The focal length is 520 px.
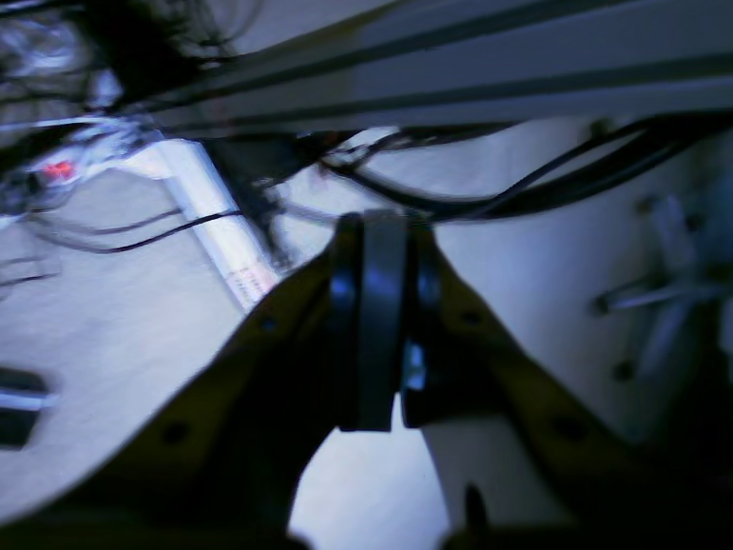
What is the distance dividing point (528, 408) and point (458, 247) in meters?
1.32

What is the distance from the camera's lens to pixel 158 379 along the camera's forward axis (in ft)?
3.15

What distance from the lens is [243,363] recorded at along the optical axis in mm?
77

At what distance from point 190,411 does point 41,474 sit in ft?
3.36

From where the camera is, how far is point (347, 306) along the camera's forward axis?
96 millimetres

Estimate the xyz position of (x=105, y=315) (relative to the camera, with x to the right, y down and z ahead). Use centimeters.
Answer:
(-44.6, 6.9, 88.9)

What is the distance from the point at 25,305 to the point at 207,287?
0.942 ft

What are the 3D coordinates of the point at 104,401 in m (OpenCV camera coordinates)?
(-0.462, 0.222, 0.916)

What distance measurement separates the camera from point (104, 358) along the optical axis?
902mm

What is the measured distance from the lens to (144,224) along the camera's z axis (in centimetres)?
89.1

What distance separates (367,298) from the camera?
0.312ft

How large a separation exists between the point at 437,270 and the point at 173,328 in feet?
3.08

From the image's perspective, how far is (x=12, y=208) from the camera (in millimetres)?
710

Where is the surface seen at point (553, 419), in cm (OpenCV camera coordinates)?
(2.4, 1.8, 6.5)

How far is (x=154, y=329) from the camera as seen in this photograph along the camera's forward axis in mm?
938

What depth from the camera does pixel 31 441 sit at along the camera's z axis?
2.834ft
